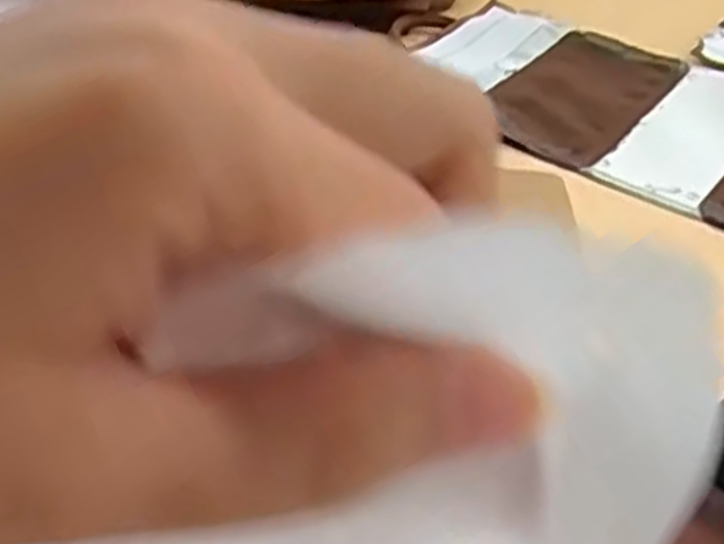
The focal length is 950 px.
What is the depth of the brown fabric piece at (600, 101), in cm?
87.0
